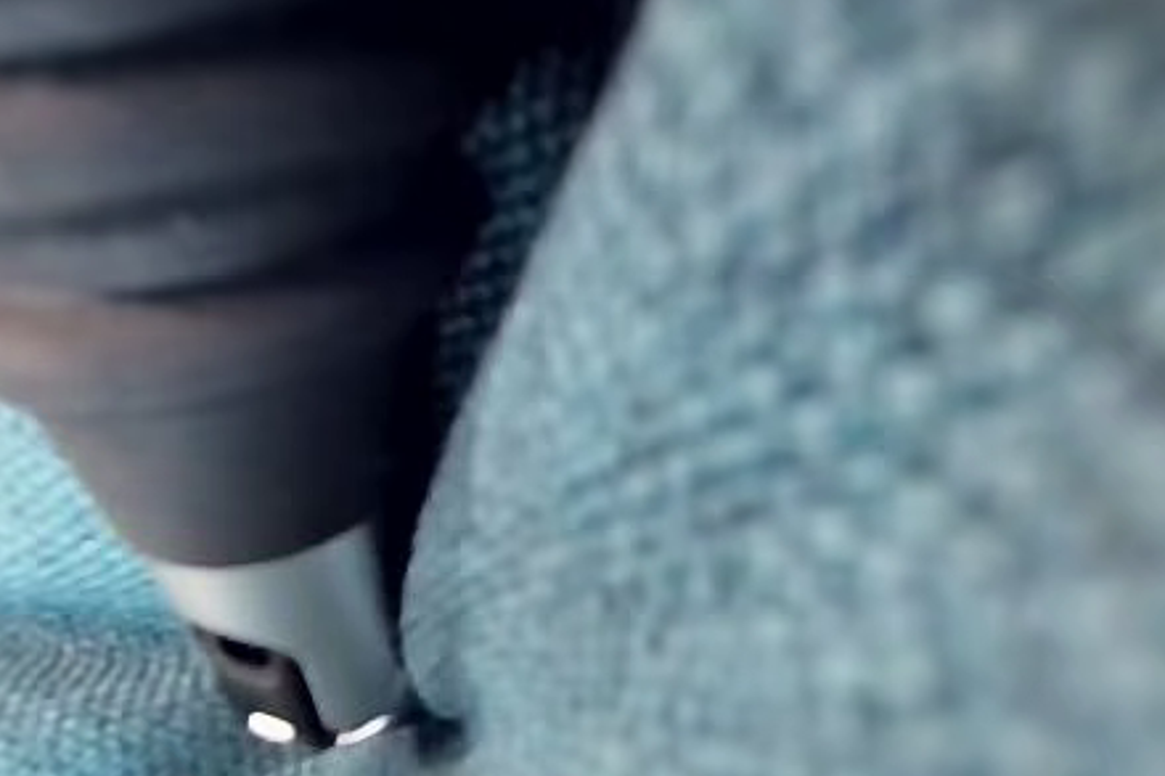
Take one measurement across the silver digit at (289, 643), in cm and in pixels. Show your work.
Actual span ≈ 1.9 cm
Opposite edges: (214, 664), (387, 616)
Span in the image = √((387 − 214)² + (664 − 616)²) = 180 px
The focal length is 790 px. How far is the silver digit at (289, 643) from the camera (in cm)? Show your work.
Distance = focal length × actual span ÷ span in the image = 790 × 1.9 ÷ 180 = 8.3 cm
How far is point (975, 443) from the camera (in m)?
0.043
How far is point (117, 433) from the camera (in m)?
0.061
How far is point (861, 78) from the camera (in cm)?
4.4
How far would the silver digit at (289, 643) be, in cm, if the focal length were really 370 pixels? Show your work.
Distance = focal length × actual span ÷ span in the image = 370 × 1.9 ÷ 180 = 3.9 cm
